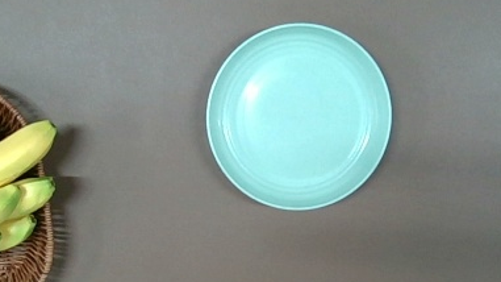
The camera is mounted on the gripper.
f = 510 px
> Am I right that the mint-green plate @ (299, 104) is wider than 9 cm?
Yep.
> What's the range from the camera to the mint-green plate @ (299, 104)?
About 0.563 m.
